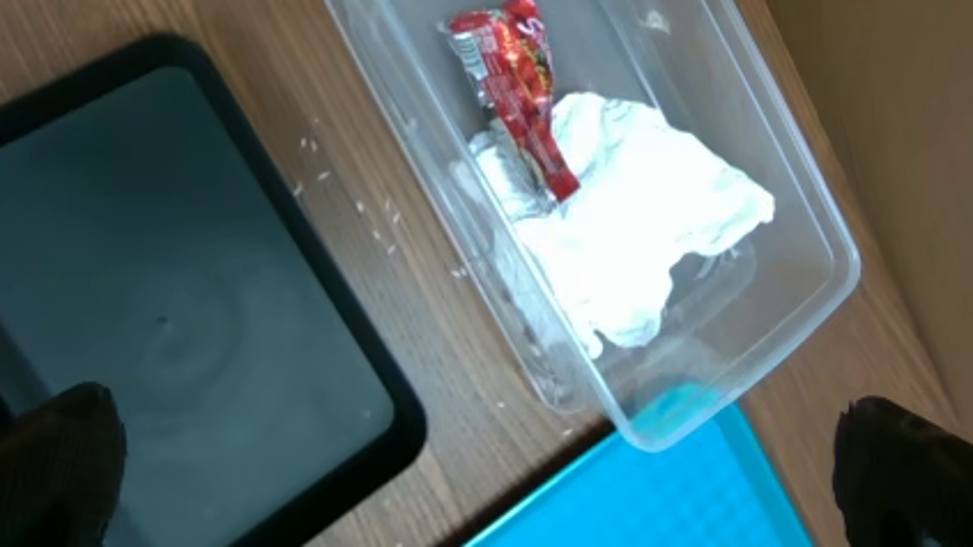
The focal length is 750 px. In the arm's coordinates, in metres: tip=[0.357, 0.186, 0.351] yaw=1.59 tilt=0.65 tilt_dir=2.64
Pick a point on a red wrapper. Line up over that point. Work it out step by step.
Red wrapper: pixel (498, 35)
Going straight down, the gripper lands at: (258, 275)
Offset right in the image: about 0.137 m
Offset up in the image: about 0.150 m
Image right, in the arm's axes = (cos(yaw), sin(yaw)) = (cos(1.59), sin(1.59)) = (-0.019, 1.000)
Image up, in the arm's axes = (-sin(yaw), cos(yaw)) = (-1.000, -0.019)
Move = offset right * image right + offset up * image up = 0.137 * (-0.019, 1.000) + 0.150 * (-1.000, -0.019) = (-0.153, 0.134) m
Goal = tip + move = (0.357, 0.186) + (-0.153, 0.134) = (0.204, 0.320) m
Length of the move = sqrt((-0.153)^2 + 0.134^2) = 0.203 m
Already lined up (within 0.02 m)? 0.203 >= 0.02, so no
